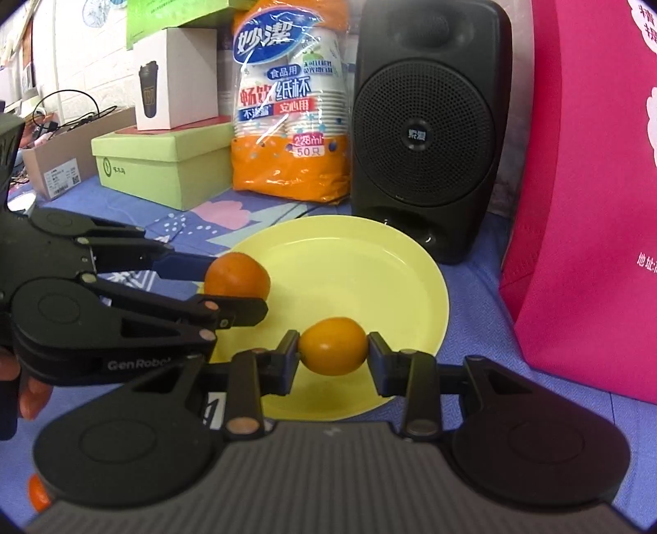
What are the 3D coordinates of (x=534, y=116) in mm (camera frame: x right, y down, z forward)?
(158, -113, 177)

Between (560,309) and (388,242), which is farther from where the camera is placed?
(388,242)

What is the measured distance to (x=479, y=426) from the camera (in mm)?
52

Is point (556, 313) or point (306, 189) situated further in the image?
point (306, 189)

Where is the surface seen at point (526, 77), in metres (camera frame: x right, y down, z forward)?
(0.212, -0.200, 0.235)

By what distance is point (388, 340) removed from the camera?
0.657 ft

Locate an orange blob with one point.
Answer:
(38, 494)

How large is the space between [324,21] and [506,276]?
320 millimetres

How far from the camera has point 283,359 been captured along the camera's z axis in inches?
3.91

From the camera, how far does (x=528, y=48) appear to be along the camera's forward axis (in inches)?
8.37

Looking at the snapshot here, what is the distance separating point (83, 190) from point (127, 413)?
1.949 ft

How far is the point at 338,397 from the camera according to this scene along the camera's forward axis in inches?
6.38

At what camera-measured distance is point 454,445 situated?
4.8 centimetres

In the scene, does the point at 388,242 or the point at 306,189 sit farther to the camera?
the point at 306,189

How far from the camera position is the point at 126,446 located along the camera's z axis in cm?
4.1

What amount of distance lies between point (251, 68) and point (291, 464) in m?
0.366

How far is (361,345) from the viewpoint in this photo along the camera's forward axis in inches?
4.84

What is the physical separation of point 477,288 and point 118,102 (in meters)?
0.841

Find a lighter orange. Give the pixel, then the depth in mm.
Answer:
(332,346), 120 mm
